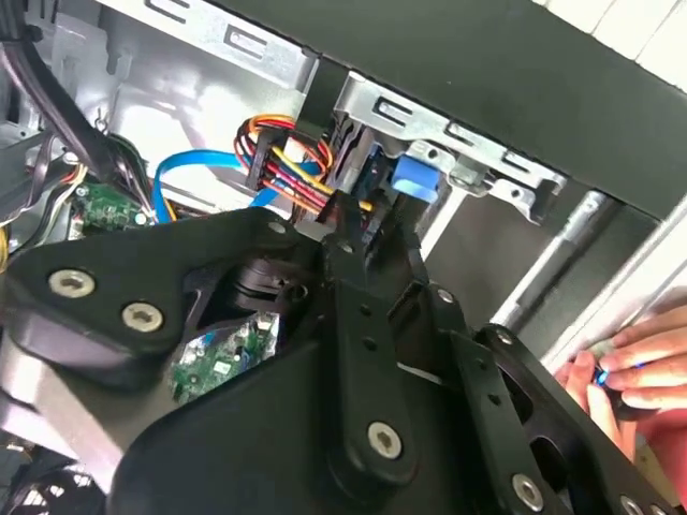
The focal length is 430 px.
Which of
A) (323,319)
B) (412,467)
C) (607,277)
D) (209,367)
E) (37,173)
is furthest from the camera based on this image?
(209,367)

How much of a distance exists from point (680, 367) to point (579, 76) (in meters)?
0.334

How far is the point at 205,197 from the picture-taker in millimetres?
323

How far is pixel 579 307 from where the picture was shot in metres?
0.164

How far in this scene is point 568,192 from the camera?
14.6cm

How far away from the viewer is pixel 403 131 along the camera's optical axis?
134 millimetres

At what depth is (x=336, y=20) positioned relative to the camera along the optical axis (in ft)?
0.380

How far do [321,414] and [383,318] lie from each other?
0.028 meters

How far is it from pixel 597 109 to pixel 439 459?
11.6 centimetres

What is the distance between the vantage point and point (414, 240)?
0.483 ft

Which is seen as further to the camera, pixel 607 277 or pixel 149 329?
pixel 607 277

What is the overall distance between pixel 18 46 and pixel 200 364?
0.289 metres

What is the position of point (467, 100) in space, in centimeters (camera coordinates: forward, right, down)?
(12.7, 3.8, -4.6)

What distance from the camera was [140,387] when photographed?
6.7cm

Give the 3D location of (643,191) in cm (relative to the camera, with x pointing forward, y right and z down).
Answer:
(14.2, 10.2, -2.2)

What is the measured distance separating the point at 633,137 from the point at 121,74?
0.234m

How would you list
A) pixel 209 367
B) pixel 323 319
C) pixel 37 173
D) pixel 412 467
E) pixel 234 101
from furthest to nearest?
pixel 209 367
pixel 234 101
pixel 37 173
pixel 323 319
pixel 412 467

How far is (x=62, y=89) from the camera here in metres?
0.165

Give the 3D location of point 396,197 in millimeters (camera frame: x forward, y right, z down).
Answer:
(162, 21, -22)

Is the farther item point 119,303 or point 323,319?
point 323,319

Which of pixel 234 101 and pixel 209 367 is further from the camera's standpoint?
pixel 209 367

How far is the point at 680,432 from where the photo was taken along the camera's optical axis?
0.545 metres

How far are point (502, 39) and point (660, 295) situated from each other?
379mm
